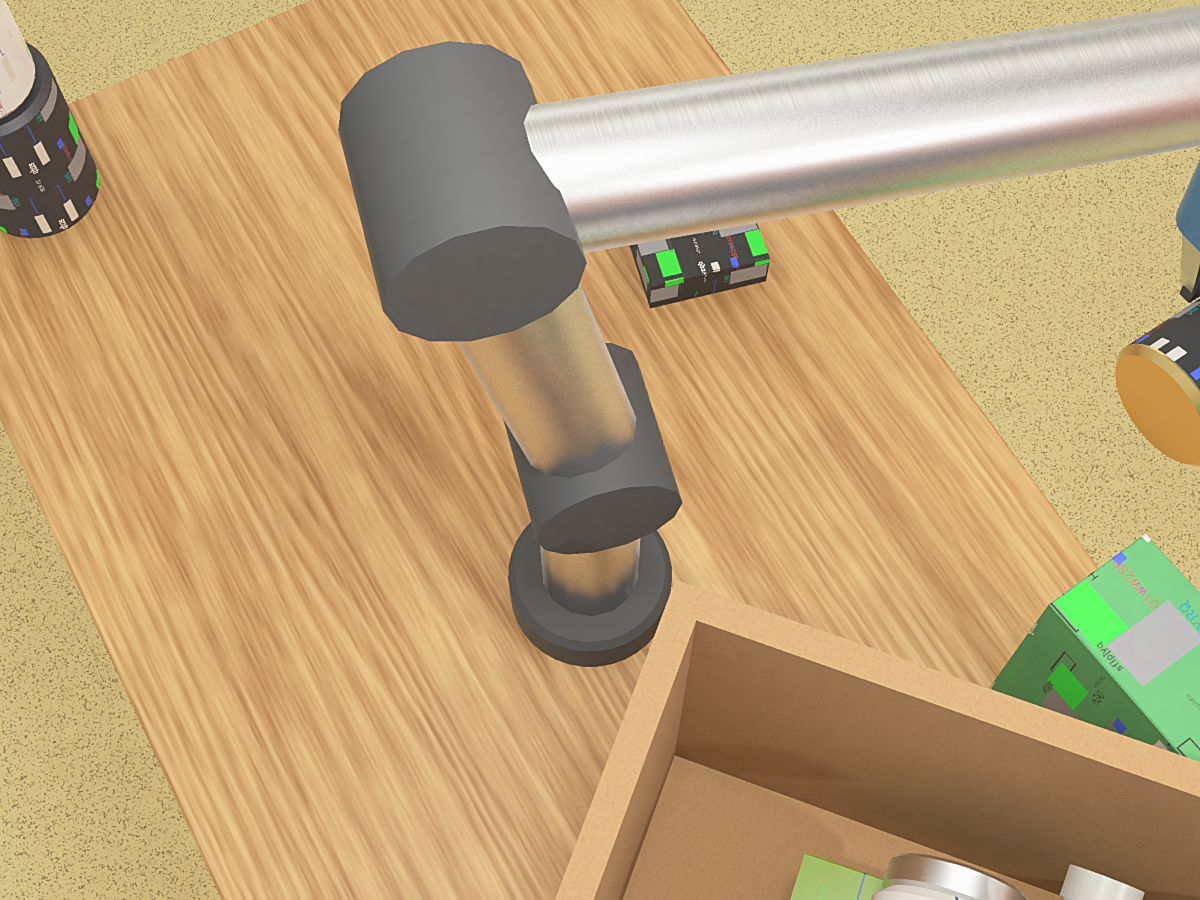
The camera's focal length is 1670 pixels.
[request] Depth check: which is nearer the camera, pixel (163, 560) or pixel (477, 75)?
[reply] pixel (477, 75)
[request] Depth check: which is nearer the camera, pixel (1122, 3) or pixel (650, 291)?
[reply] pixel (650, 291)
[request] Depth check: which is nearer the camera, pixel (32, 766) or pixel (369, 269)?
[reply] pixel (369, 269)
